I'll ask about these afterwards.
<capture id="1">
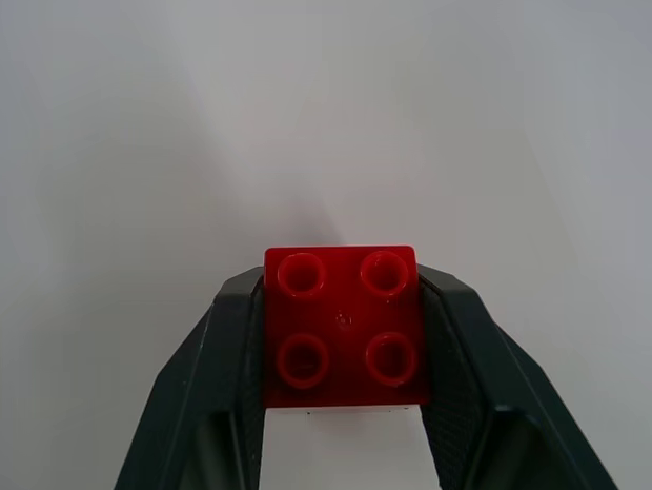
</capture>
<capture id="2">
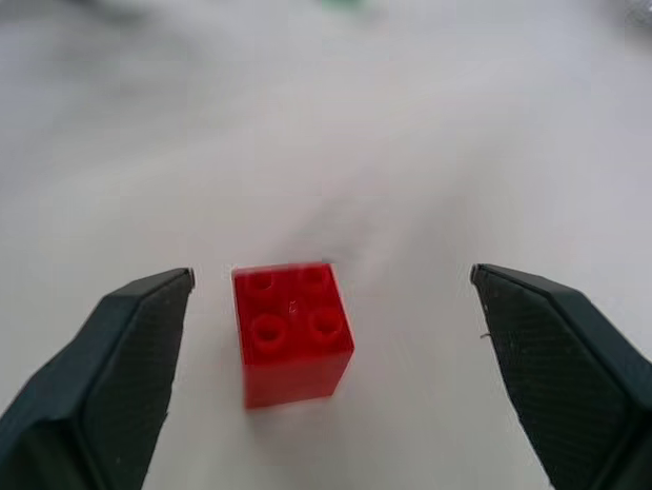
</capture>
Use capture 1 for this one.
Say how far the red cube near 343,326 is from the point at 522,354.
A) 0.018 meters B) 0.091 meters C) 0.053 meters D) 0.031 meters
D

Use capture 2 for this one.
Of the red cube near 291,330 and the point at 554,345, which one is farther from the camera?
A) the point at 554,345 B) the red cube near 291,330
B

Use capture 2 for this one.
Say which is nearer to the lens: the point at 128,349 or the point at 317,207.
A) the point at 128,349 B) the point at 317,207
A

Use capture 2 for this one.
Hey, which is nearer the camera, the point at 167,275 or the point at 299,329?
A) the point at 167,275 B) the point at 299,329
A

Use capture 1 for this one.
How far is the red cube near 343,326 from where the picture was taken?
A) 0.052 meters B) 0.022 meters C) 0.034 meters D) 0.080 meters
D

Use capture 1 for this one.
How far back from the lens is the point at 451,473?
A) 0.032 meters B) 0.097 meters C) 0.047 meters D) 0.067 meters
D

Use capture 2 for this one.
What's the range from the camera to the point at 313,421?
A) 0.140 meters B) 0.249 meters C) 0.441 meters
A

